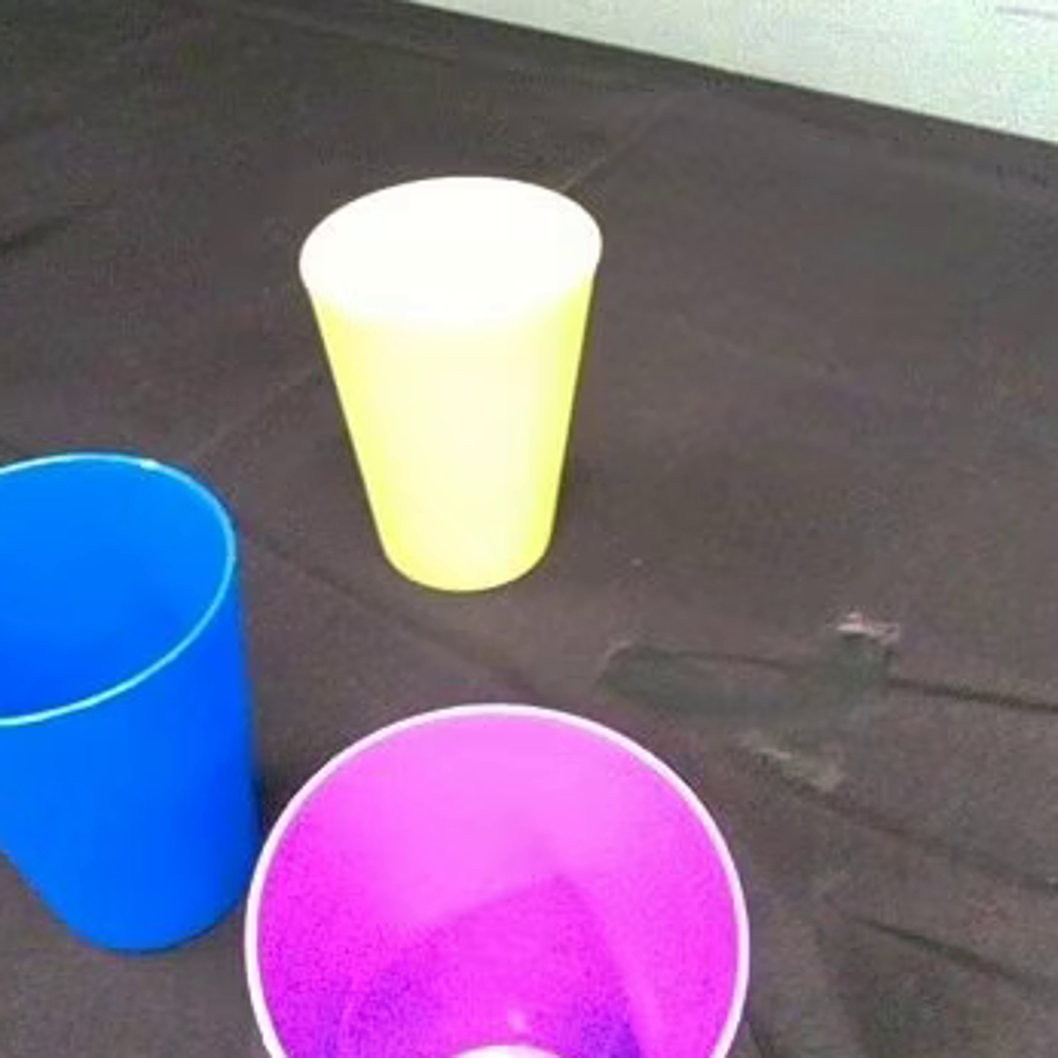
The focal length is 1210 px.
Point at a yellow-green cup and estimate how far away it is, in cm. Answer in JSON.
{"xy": [447, 386], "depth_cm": 24.9}
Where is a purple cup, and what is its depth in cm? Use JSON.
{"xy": [499, 970], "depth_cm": 18.9}
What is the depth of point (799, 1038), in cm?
21.6
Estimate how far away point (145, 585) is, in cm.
23.0
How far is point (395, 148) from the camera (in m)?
0.485
